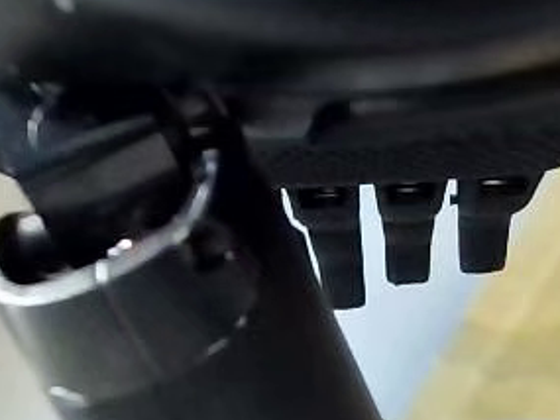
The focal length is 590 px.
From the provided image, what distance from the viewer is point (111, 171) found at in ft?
0.195

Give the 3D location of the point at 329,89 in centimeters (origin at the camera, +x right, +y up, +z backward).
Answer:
(0.5, 1.1, -5.6)

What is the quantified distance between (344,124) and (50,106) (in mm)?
27

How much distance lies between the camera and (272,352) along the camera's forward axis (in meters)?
0.062

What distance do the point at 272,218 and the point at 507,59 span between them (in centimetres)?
2.7

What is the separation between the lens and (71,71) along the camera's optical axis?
0.186 ft

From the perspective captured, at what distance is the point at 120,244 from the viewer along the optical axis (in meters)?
0.064

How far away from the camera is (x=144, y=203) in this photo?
0.061 metres

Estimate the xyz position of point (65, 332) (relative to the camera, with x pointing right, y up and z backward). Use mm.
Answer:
(-20, -12, -57)

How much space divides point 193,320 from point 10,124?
0.081 feet

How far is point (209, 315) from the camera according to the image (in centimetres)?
5.8

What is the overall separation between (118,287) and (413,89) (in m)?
0.032

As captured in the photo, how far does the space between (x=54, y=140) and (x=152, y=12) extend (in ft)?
0.055

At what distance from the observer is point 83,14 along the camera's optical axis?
50 millimetres

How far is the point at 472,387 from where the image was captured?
26.1 cm

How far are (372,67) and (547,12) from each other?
0.56 inches

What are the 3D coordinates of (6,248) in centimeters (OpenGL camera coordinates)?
(-2.8, -0.4, -6.3)

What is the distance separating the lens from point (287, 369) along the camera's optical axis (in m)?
0.063
